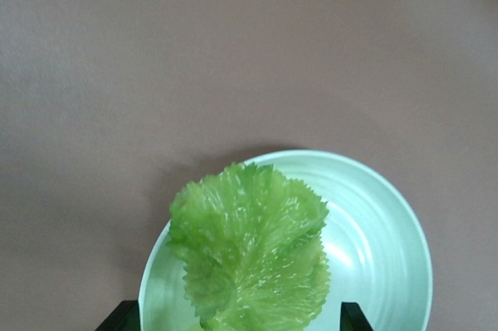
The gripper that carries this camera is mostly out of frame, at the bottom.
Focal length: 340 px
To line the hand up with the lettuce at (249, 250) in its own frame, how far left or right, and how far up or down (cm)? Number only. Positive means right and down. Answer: [0.3, -2.5]
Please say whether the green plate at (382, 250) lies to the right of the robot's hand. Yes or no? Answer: Yes.
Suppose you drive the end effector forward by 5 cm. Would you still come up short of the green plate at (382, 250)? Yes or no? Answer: Yes.
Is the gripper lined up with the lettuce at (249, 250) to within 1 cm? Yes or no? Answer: No.
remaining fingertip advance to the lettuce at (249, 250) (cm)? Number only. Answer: 3.6
